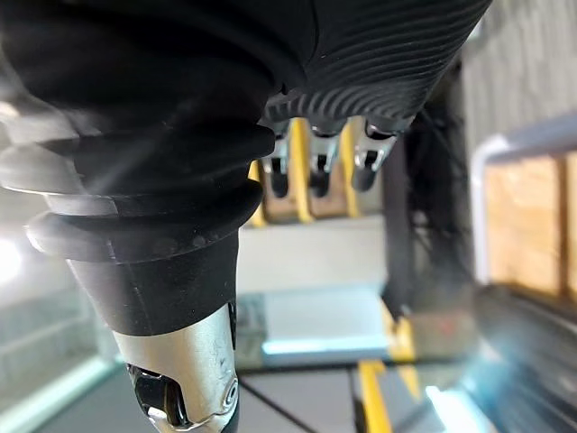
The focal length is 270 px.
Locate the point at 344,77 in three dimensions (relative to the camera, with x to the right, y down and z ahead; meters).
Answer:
(0.017, -0.041, 0.075)

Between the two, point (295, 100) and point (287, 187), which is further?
point (287, 187)

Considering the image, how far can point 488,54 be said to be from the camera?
1.079 meters

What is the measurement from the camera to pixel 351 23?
0.057 meters

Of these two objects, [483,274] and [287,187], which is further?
[483,274]

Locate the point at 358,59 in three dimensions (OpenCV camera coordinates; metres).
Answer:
(0.019, -0.041, 0.067)

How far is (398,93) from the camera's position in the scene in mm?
86

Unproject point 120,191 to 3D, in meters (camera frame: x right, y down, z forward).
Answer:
(-0.031, -0.007, 0.053)

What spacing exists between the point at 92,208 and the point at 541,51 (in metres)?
1.284

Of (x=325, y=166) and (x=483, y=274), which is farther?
(x=483, y=274)

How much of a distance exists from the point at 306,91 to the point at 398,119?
0.150ft

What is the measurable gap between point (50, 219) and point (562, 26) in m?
1.241

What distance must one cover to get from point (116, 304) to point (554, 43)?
4.108ft

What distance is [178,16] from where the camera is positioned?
0.042 meters

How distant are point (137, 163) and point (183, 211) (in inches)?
0.57

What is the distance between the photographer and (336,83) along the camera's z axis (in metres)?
0.077

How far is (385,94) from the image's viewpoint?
0.085 m

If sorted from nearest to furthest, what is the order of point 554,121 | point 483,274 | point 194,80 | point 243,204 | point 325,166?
point 194,80, point 243,204, point 325,166, point 554,121, point 483,274

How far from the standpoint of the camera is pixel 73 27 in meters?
0.037

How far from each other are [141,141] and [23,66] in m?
0.018

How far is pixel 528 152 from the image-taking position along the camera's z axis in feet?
1.080

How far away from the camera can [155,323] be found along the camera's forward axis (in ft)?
0.257

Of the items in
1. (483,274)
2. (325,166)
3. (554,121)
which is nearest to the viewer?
(325,166)
